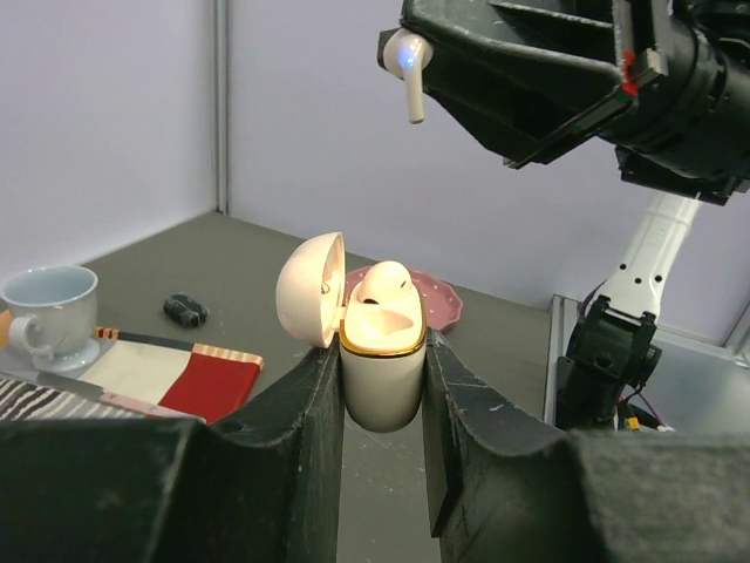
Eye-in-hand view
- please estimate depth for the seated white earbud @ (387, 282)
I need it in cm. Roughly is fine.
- 14 cm
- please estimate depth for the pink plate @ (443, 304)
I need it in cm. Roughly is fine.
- 74 cm
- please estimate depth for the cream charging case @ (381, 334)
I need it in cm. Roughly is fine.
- 12 cm
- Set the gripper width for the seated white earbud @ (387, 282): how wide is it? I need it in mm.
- 14 mm
